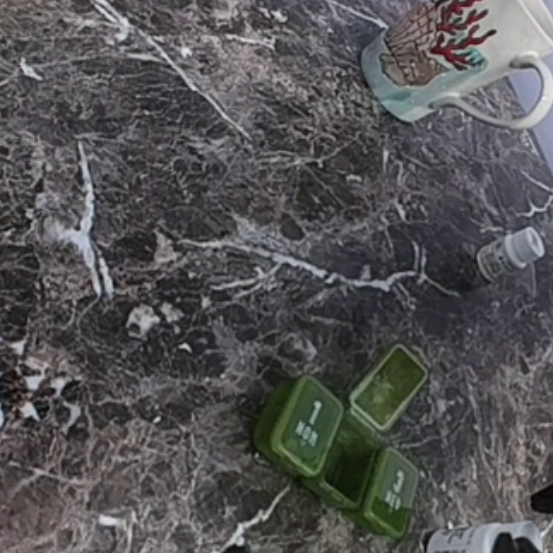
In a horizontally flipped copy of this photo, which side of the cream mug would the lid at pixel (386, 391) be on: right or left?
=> right
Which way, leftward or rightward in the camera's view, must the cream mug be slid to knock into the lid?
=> leftward
